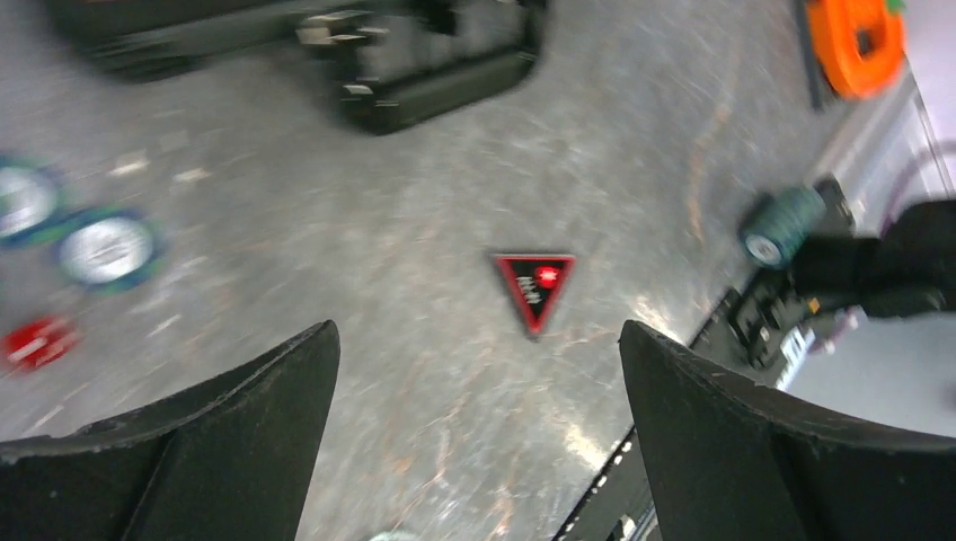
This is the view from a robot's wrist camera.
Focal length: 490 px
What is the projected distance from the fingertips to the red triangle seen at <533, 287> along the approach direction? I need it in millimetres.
about 118 millimetres
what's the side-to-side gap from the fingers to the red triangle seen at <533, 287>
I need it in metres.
0.035 metres right
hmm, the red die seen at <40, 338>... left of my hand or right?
left
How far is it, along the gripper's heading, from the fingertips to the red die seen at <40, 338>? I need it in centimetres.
about 3.2 centimetres
